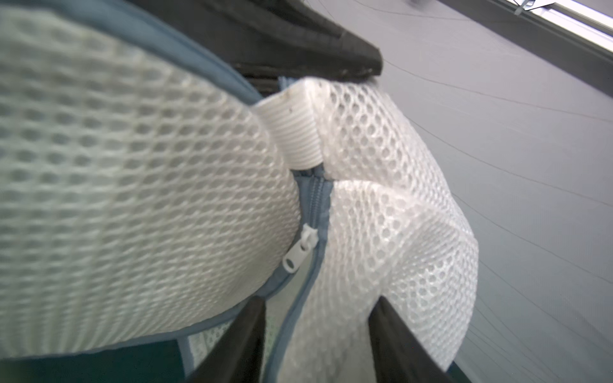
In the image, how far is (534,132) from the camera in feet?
1.30

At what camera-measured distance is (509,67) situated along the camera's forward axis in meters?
0.40

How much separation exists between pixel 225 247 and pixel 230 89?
0.06m

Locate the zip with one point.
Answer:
(311, 205)

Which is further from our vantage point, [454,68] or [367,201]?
[454,68]

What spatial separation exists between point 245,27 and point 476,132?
1.749 ft

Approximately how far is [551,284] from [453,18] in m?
0.52

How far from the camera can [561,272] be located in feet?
1.33

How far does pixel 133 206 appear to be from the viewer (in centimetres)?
6.3

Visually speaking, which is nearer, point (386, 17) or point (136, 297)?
point (136, 297)

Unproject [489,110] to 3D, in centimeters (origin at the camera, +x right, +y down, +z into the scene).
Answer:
(35.1, -14.2, 43.1)

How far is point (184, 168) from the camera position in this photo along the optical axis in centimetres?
6.6

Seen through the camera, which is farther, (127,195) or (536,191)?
(536,191)

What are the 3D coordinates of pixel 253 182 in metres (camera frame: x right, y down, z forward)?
(-0.023, -0.001, 0.082)

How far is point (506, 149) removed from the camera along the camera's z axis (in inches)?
16.78

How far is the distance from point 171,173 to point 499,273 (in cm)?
62.0

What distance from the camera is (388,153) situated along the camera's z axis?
0.08 meters

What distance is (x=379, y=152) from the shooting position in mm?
82
